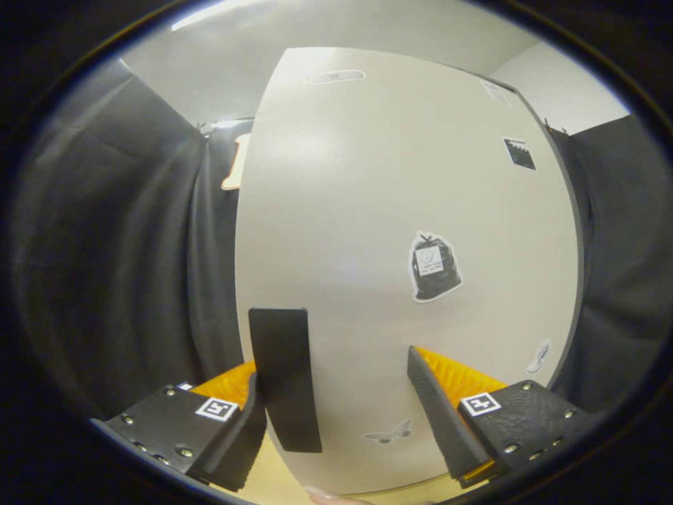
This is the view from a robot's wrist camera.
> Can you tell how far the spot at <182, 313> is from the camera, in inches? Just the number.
24.6
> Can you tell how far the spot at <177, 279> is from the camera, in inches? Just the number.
24.7
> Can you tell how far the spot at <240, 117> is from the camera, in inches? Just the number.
28.0
